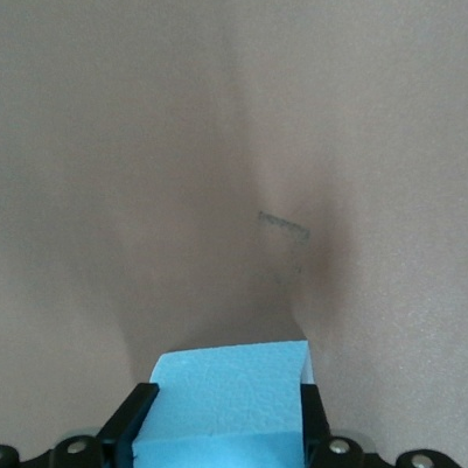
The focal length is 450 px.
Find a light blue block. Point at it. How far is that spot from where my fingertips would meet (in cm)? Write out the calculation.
Where the fingertips would meet: at (225, 423), depth ~ 16.4 cm
Light blue block: at (217, 446), depth ~ 12.2 cm
Ahead = object depth - fingertip depth = 12.2 - 16.4 = -4.2 cm
Right of the fingertips ~ 0.1 cm
Down from the fingertips ~ -1.0 cm
Straight-line distance = sqrt(ahead**2 + right**2 + down**2) = sqrt((-4.2)**2 + 0.1**2 + (-1.0)**2) = 4.3 cm
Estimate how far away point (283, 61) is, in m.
0.154
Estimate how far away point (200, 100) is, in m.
0.160
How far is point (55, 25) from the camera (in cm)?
16.0
